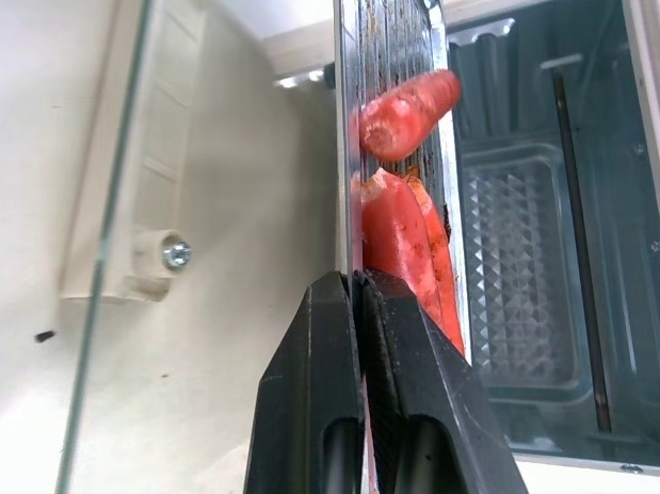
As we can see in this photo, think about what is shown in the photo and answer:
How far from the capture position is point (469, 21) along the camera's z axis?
10.33 inches

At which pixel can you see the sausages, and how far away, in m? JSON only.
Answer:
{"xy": [401, 109], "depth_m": 0.128}

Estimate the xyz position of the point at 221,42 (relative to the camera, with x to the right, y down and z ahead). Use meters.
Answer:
(-0.058, -0.110, 0.223)

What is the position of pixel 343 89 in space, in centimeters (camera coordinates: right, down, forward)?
(0.4, -4.4, 11.7)

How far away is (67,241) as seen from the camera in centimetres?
12.9

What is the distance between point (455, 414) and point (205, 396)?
0.465 feet

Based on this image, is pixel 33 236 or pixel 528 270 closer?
pixel 33 236

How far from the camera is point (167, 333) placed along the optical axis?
16.0 cm

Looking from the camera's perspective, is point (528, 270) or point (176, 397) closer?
point (176, 397)

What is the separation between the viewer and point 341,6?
0.365 feet

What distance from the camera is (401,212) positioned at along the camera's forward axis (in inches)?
4.33

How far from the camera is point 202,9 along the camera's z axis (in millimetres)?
212

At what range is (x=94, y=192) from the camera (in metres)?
0.14

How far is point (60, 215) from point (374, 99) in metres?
0.10

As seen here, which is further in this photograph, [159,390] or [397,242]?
[159,390]

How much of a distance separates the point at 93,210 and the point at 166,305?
0.147 feet

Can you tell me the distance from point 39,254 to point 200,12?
0.498 ft

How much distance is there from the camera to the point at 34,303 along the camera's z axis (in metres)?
0.12
